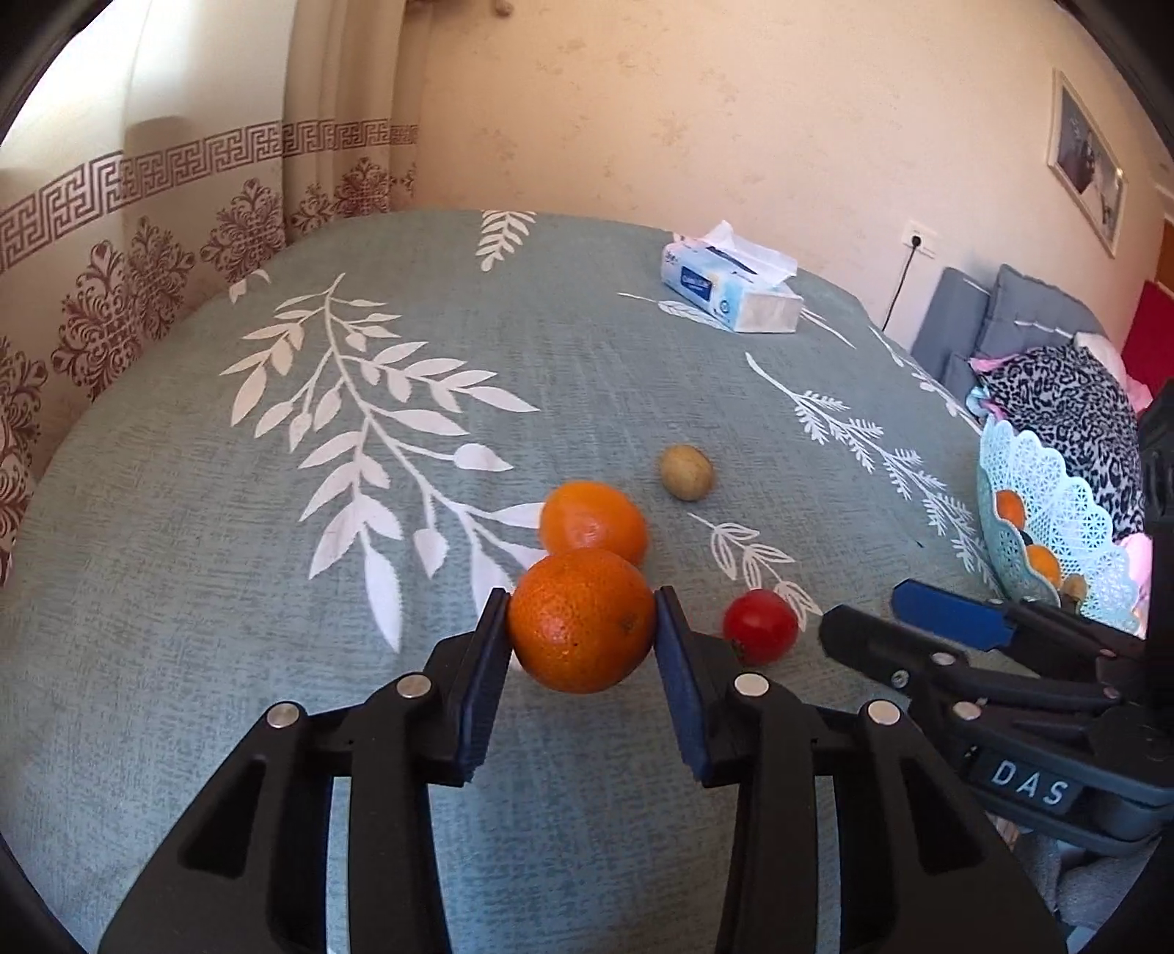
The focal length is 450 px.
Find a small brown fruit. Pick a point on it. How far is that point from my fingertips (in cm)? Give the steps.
Where the fingertips would meet: pixel (581, 602), depth ~ 13.1 cm
Small brown fruit: pixel (687, 472), depth ~ 20.2 cm
Forward = object depth - fingertip depth = 20.2 - 13.1 = 7.1 cm
Right of the fingertips ~ 4.8 cm
Down from the fingertips ~ -4.0 cm
Straight-line distance = sqrt(forward**2 + right**2 + down**2) = sqrt(7.1**2 + 4.8**2 + (-4.0)**2) = 9.5 cm
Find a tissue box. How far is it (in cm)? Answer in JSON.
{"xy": [703, 273], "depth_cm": 37.9}
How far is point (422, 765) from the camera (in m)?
0.06
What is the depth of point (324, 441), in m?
0.20
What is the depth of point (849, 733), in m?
0.06
